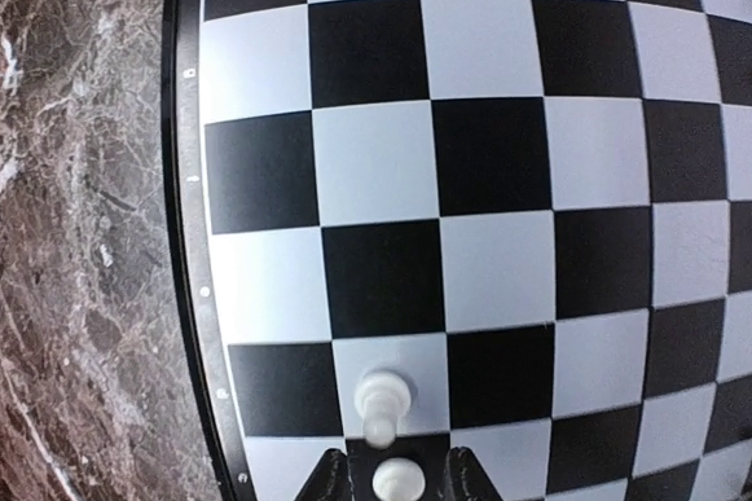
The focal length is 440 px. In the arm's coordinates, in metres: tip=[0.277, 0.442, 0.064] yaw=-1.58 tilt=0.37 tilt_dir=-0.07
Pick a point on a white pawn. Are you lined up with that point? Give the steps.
White pawn: at (383, 394)
Spot straight below the gripper: (395, 423)
Error right in the image ≈ -0.003 m
Error up in the image ≈ 0.007 m
Image right, in the arm's axes = (cos(yaw), sin(yaw)) = (cos(-1.58), sin(-1.58)) = (-0.009, -1.000)
Image up, in the arm's axes = (-sin(yaw), cos(yaw)) = (1.000, -0.009)
Move = error right * image right + error up * image up = -0.003 * (-0.009, -1.000) + 0.007 * (1.000, -0.009) = (0.007, 0.003) m
Target = tip + move = (0.277, 0.442) + (0.007, 0.003) = (0.284, 0.445) m
Distance to move = sqrt(0.007^2 + 0.003^2) = 0.008 m
Lined up (within 0.02 m)? 0.008 < 0.02, so yes
